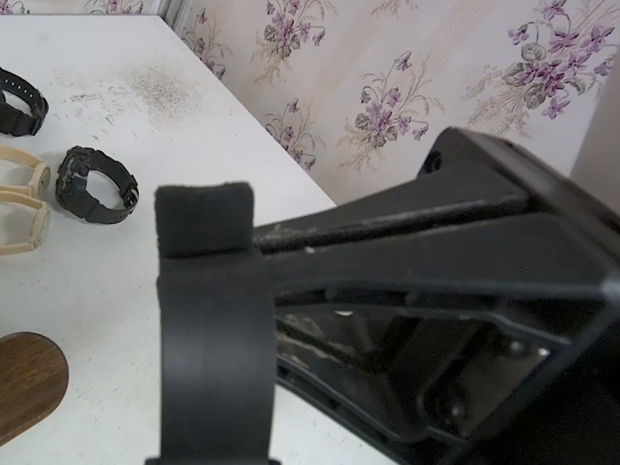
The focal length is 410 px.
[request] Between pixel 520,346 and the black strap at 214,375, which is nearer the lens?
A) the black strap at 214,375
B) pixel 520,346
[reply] A
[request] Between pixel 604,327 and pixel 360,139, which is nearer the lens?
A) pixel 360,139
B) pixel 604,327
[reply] B
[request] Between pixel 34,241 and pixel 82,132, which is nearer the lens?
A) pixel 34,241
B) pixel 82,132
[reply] A
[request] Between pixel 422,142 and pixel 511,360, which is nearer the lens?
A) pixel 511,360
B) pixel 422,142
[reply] A
